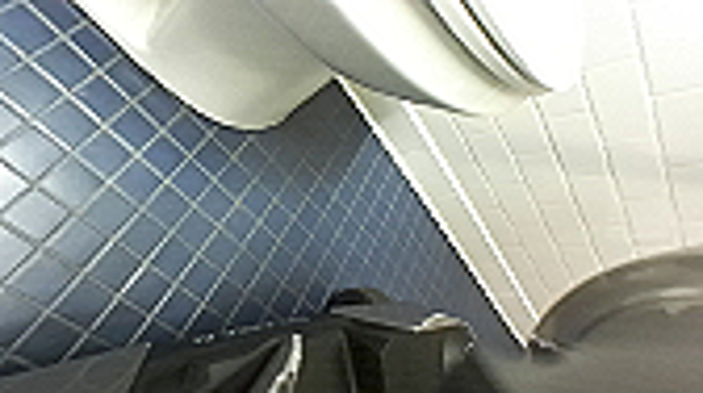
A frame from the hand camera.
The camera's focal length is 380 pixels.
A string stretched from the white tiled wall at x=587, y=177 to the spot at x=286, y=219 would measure 59 cm.
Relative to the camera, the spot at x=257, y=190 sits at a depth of 65 cm.
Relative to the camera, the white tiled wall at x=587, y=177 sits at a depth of 73 cm.
